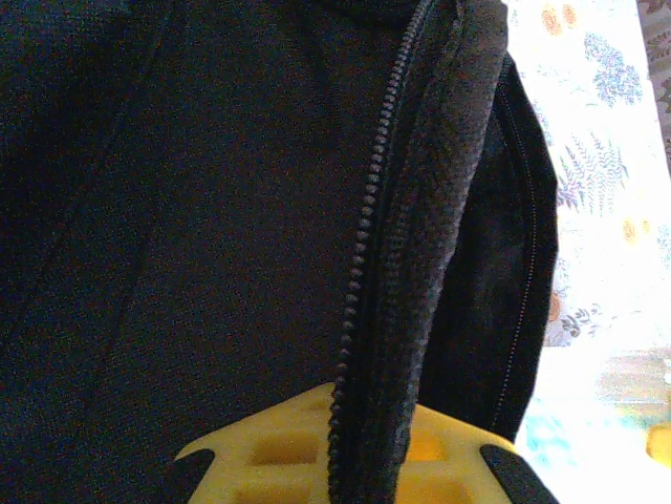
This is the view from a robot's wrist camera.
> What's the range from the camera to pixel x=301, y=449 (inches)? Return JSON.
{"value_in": 2.8}
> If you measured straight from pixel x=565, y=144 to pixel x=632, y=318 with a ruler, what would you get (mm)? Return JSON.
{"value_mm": 200}
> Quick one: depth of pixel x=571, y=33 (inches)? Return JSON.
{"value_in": 16.9}
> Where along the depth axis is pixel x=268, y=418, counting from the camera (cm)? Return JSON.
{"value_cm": 7.4}
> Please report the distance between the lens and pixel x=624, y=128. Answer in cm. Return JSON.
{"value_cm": 46.6}
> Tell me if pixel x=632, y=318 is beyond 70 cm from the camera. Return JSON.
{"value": false}
